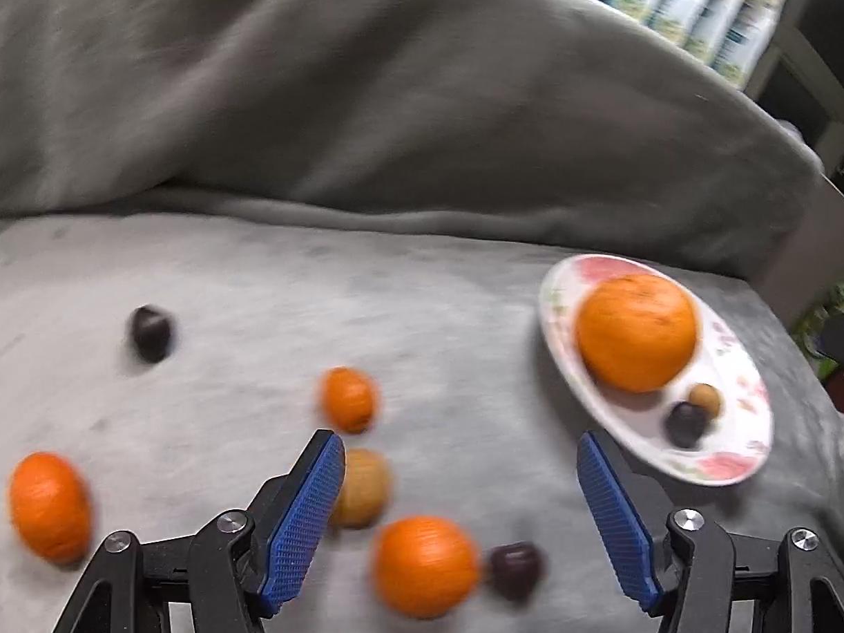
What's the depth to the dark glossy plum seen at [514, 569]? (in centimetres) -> 13.8
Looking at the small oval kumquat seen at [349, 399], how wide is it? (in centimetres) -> 2.5
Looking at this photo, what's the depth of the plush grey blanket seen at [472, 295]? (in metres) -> 0.259
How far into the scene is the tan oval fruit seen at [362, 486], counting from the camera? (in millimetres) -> 139
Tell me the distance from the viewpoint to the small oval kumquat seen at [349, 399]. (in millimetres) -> 166
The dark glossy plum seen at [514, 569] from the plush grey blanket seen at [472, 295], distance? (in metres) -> 0.163
